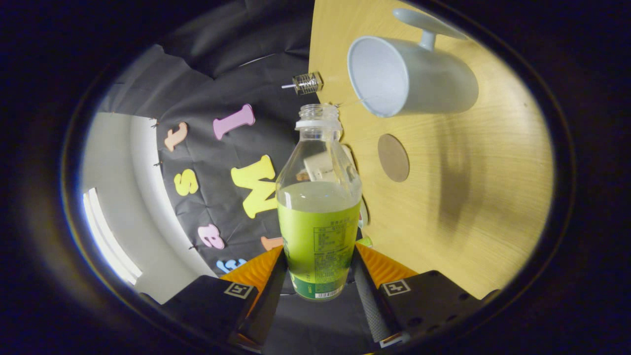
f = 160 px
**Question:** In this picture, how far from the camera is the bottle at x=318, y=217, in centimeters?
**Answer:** 9.2 cm

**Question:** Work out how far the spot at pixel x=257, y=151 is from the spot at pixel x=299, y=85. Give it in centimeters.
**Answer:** 44.5 cm

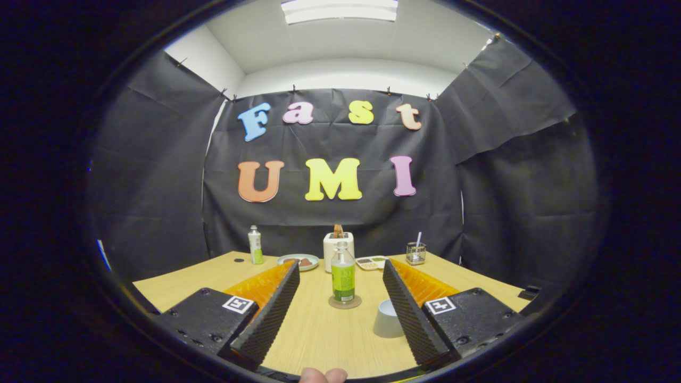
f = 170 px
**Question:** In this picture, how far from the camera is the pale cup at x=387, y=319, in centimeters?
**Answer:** 20.9 cm

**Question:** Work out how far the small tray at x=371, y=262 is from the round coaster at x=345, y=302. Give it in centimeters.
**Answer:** 34.6 cm

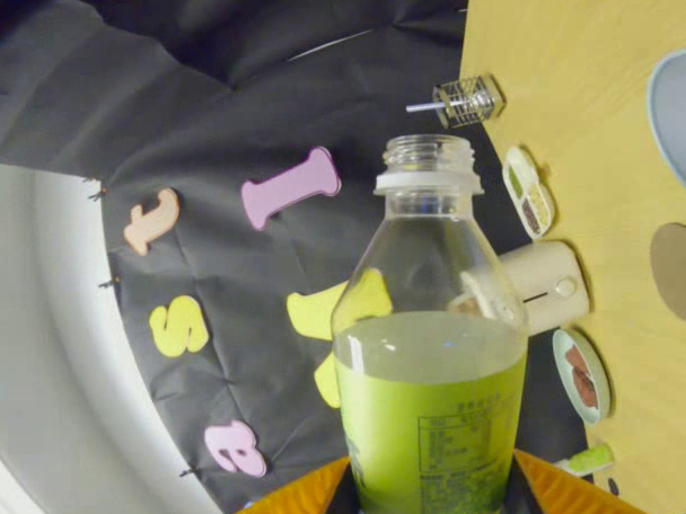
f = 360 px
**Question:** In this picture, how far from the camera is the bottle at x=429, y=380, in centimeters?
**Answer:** 8.3 cm

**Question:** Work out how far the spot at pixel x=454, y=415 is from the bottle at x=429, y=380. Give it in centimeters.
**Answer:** 1.3 cm

